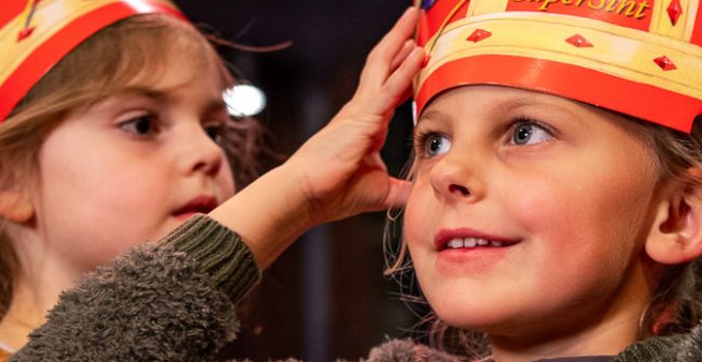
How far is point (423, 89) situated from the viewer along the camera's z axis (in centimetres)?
111

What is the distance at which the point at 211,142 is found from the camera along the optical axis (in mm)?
1466

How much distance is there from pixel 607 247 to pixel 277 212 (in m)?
0.32

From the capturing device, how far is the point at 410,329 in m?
1.29

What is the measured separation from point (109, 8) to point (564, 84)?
0.66 meters

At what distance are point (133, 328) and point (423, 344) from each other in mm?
329

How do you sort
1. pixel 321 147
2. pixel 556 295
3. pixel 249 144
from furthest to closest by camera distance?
pixel 249 144 > pixel 321 147 > pixel 556 295

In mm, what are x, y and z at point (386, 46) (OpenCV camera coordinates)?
(34, -127, 1185)

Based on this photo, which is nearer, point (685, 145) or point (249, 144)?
point (685, 145)

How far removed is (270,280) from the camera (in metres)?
1.76

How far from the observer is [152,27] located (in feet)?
4.88

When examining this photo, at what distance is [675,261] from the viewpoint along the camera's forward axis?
40.5 inches

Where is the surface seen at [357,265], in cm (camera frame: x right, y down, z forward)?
(5, 55, 836)

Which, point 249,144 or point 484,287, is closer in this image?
point 484,287

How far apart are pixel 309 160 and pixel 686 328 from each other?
38cm

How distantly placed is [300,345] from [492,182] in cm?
749

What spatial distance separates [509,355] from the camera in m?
1.07

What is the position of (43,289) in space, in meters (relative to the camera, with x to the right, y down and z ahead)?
(-0.34, 0.12, 1.47)

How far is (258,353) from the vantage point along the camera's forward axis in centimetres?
207

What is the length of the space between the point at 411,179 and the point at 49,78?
0.46 meters

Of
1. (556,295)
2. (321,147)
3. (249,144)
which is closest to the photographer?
(556,295)

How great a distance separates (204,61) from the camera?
4.96 ft

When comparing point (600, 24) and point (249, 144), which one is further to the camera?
point (249, 144)
